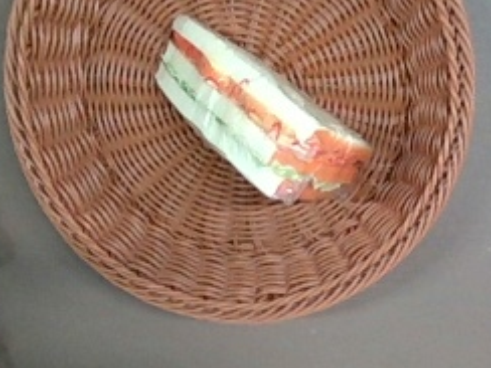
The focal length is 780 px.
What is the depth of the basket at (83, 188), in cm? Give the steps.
Physical span ≈ 29.1 cm
Edges: (5, 79), (473, 79)
Span in the image = 473 - 5 = 468 px
Distance = focal length × physical span / span in the image = 780 × 29.1 / 468 = 48.5 cm
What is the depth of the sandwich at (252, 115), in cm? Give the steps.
Physical span ≈ 5.5 cm
Edges: (222, 156), (280, 79)
Span in the image = √((280 - 222)² + (156 - 79)²) = 96 px
Distance = focal length × physical span / span in the image = 780 × 5.5 / 96 = 44.7 cm
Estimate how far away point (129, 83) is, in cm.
52.6
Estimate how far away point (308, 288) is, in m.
0.521
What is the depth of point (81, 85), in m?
0.524
